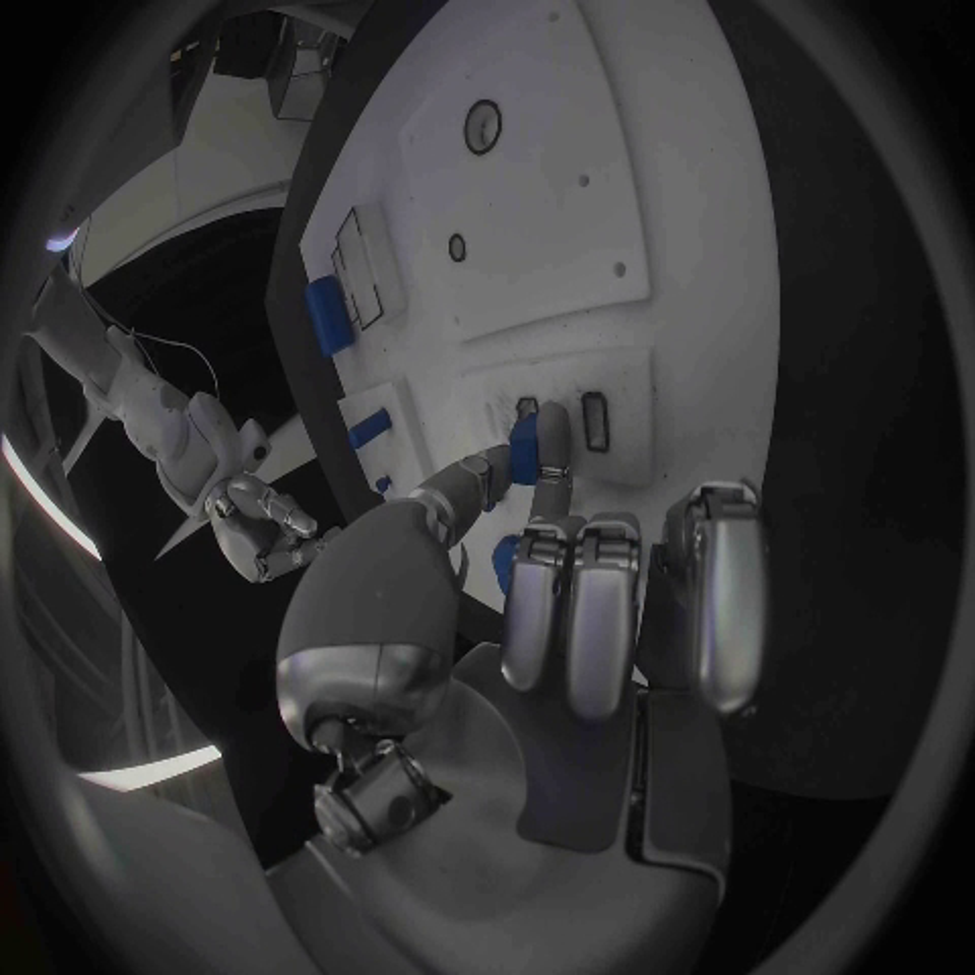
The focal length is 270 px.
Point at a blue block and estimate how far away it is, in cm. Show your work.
Location: (326, 305)
Edges: (318, 278), (340, 350)
Apparent size = sqrt((340 - 318)^2 + (350 - 278)^2) = 75 px
True size ≈ 6.0 cm
Depth = focal length * true size / apparent size = 270 * 6.0 / 75 = 21.6 cm
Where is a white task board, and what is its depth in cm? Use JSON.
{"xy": [549, 224], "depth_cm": 8.8}
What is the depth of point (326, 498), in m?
1.228
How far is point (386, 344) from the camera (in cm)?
20.6
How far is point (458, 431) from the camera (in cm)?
19.5
